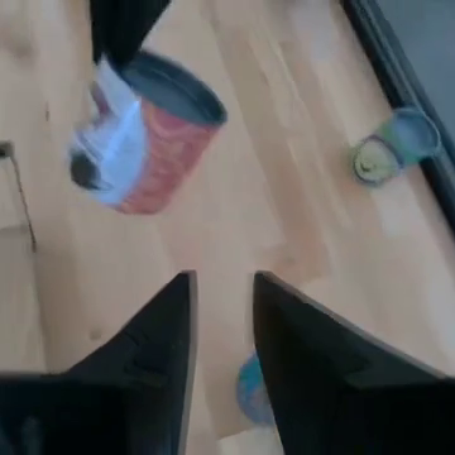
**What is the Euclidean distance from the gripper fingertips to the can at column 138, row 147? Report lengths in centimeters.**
roughly 9.1 centimetres

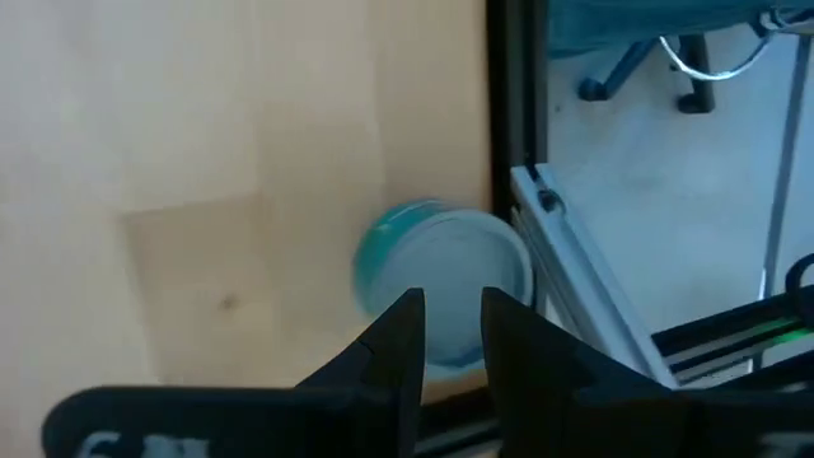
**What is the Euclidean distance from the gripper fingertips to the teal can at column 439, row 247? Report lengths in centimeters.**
roughly 4.3 centimetres

